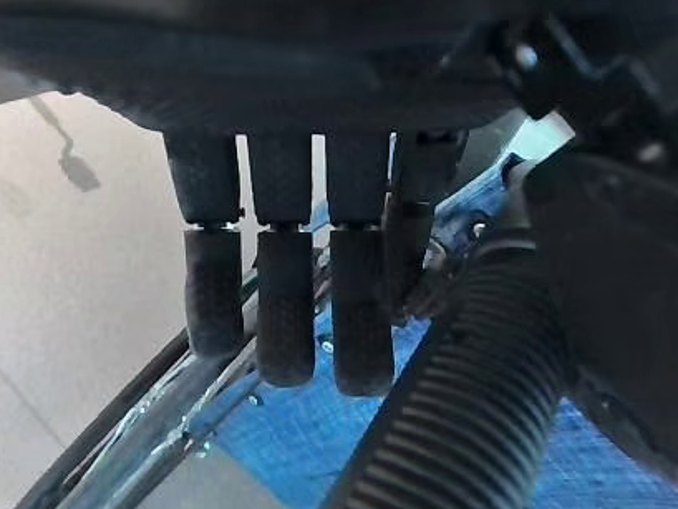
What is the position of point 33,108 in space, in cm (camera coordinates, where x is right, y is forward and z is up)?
(-52.1, 88.8, 24.6)

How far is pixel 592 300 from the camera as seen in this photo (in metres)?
0.067

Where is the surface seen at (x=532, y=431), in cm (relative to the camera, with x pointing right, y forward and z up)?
(3.2, 8.1, -2.9)

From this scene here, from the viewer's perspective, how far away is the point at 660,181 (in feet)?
0.212

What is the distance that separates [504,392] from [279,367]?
6.5 centimetres

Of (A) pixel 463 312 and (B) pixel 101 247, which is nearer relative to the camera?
(A) pixel 463 312

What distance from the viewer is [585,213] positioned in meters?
0.062

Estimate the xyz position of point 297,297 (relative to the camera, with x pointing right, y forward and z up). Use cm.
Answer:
(-1.1, 13.3, -1.1)

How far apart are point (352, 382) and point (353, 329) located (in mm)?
13

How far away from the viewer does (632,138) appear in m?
0.067

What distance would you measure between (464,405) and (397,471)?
0.016m

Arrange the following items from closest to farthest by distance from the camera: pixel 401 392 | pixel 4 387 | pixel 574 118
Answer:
1. pixel 574 118
2. pixel 401 392
3. pixel 4 387

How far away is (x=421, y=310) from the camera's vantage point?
13.2cm

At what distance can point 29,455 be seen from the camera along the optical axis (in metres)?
0.605

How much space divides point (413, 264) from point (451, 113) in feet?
0.196

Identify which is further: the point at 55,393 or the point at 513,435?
the point at 55,393

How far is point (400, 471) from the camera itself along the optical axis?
7.2cm

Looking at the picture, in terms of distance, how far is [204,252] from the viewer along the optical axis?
0.474 ft

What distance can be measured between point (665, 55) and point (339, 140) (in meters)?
0.064

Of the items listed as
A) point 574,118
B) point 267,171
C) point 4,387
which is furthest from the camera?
point 4,387

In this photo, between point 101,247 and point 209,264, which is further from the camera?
point 101,247

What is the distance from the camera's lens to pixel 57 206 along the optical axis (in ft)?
2.650
